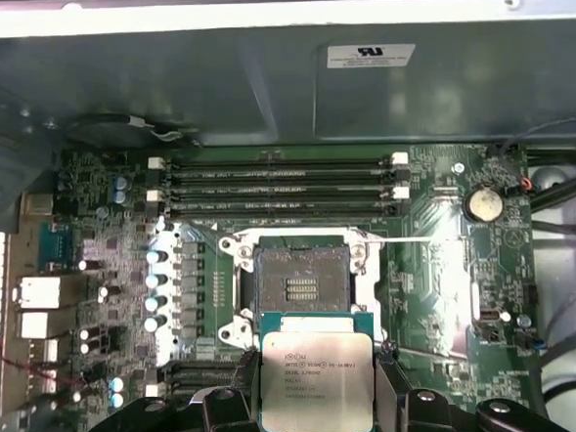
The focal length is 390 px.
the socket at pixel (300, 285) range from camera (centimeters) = 24.0
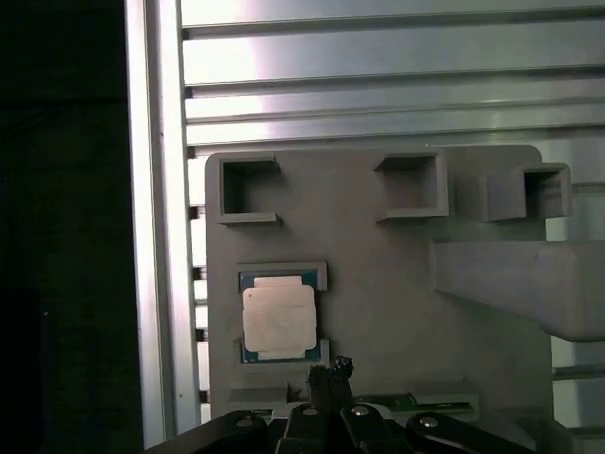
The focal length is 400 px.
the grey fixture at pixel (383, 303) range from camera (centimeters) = 25.1
